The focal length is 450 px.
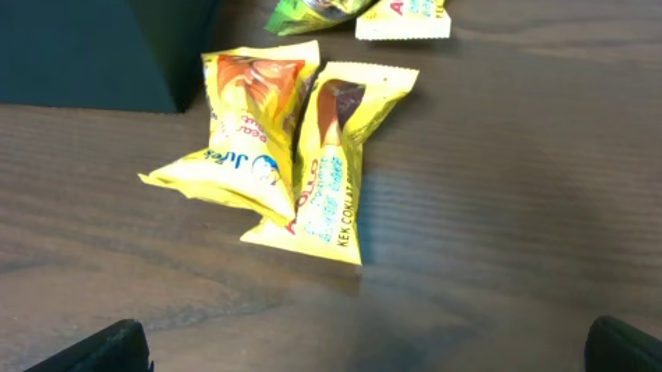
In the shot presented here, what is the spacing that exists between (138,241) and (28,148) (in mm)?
86

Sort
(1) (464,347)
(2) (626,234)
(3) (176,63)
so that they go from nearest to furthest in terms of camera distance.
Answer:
(1) (464,347), (2) (626,234), (3) (176,63)

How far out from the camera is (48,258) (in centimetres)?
20.8

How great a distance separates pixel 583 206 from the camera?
0.707 feet

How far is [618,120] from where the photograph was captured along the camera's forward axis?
0.801 ft

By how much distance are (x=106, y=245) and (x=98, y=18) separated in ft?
0.326

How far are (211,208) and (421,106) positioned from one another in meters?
0.125

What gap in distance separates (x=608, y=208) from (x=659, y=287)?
0.140ft

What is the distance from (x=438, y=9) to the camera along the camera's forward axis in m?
0.260

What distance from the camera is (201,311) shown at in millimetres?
194

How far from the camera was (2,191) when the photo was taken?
0.746ft

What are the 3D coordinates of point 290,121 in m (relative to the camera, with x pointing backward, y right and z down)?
(-0.220, -0.019, -0.031)

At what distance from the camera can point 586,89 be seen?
0.257m

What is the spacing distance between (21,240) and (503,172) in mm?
232

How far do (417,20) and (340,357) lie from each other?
18.4cm

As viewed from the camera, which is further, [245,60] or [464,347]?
[245,60]

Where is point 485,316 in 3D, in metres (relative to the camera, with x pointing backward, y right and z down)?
(-0.189, 0.066, 0.056)

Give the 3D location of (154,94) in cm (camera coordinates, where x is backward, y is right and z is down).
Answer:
(-23.6, -9.0, -4.7)

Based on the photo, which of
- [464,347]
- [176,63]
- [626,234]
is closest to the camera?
[464,347]

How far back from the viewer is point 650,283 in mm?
194

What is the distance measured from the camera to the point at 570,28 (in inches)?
11.22

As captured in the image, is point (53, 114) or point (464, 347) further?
point (53, 114)

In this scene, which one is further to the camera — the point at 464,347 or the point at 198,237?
the point at 198,237
